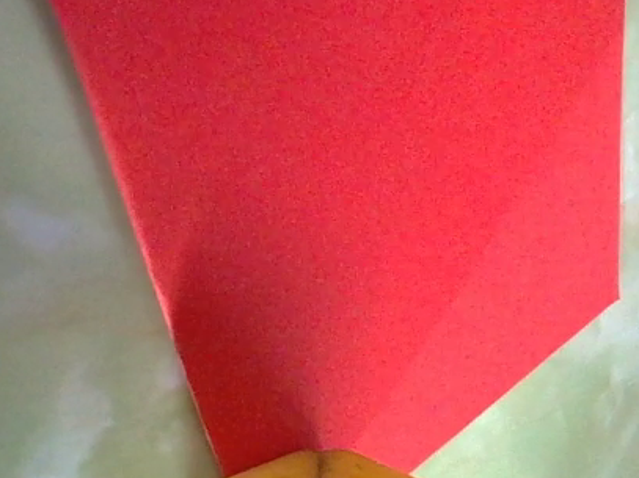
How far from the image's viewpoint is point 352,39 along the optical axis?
0.250 ft

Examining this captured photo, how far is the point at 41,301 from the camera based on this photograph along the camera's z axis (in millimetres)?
61

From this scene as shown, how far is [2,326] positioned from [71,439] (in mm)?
16

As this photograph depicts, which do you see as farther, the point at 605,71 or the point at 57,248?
the point at 605,71

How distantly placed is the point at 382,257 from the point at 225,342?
2.7 centimetres

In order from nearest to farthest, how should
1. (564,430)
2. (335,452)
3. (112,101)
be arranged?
(112,101), (335,452), (564,430)

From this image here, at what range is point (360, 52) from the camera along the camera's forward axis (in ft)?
0.253

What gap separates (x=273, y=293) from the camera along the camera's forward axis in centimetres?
7.9

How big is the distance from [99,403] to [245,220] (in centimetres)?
2.7

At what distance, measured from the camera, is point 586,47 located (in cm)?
10.8

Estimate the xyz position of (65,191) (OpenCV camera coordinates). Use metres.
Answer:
(-0.025, -0.005, 0.060)

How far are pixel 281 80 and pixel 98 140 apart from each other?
0.022 meters

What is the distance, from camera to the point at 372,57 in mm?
79

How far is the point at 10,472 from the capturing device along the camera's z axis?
0.064 m

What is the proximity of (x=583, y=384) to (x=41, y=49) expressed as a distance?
0.134 meters

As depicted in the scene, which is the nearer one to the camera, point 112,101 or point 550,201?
point 112,101

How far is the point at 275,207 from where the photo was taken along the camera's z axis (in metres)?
0.075

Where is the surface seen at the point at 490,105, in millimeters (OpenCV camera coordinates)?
(26, -21, 96)

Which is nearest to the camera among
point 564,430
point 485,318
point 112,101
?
point 112,101

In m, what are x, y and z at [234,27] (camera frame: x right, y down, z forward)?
(-0.009, -0.022, 0.066)

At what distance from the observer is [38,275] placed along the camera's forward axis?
0.199ft

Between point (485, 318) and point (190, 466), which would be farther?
point (485, 318)
